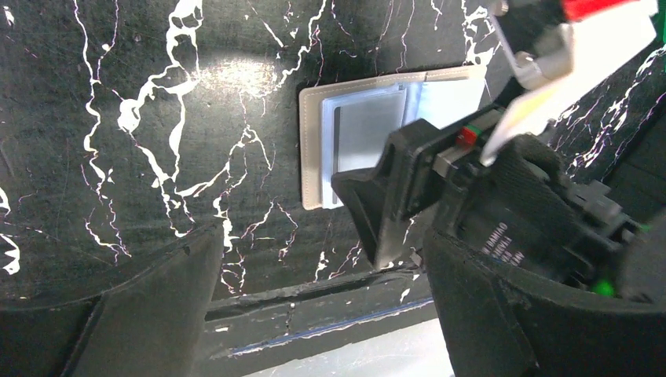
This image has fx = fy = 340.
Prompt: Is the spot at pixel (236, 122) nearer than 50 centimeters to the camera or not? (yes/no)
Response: yes

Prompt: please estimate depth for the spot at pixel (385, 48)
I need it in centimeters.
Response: around 24 centimeters

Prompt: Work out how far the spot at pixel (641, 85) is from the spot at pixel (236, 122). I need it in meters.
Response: around 0.46 meters

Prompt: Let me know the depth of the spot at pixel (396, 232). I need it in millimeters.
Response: around 190 millimeters

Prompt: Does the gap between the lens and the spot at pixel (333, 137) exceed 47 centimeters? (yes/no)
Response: no

